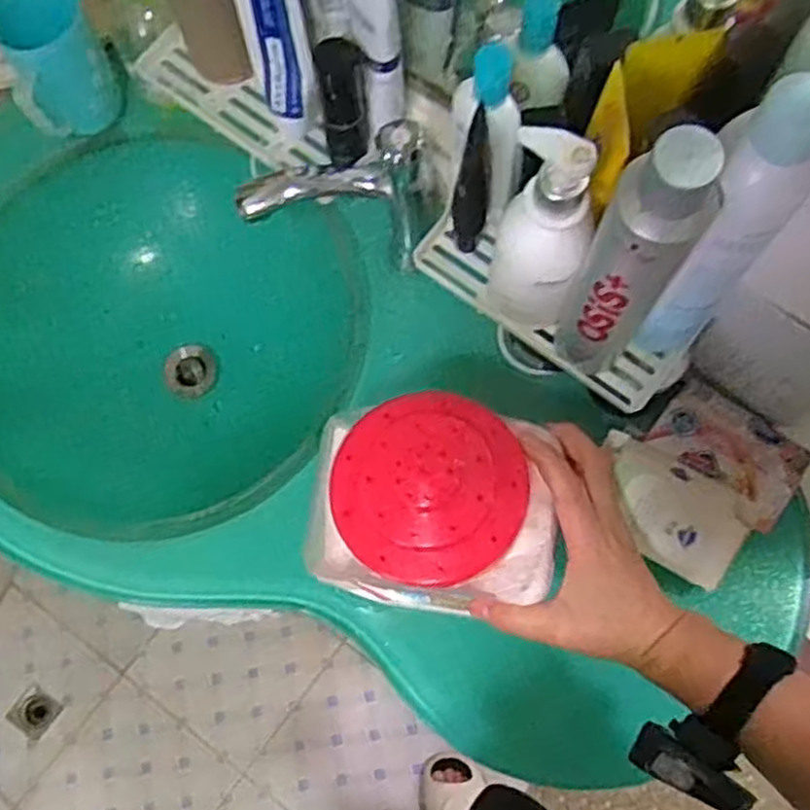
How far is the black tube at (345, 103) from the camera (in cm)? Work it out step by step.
Edges: (335, 36), (346, 169)
Physical size ≈ 10.0 cm
Apparent size = √((346 - 335)² + (169 - 36)²) = 133 px
Focal length ≈ 770 px
Distance = focal length × physical size / apparent size = 770 × 10.0 / 133 = 57.9 cm
